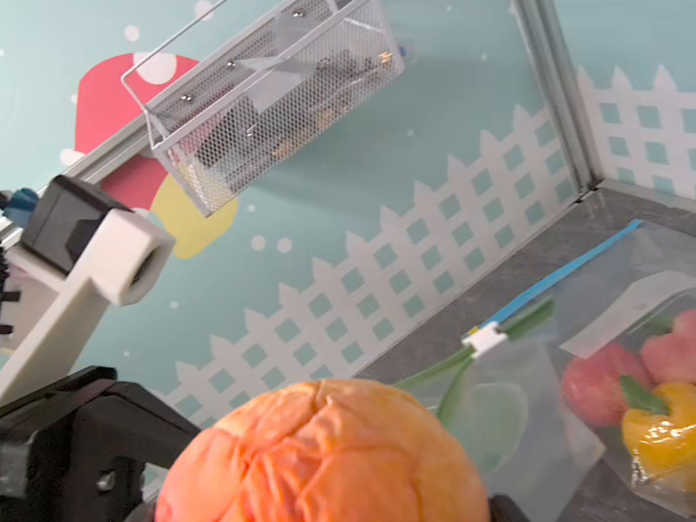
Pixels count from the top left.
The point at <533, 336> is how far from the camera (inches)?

I'd say 22.7 in.

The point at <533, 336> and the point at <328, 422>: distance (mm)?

My estimate is 547 mm.

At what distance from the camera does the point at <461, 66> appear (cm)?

Roughly 67.3 cm from the viewpoint.

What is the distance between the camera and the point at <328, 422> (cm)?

8.1 cm.

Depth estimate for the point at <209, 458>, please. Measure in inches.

About 3.1 in.

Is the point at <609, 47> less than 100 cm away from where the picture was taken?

yes

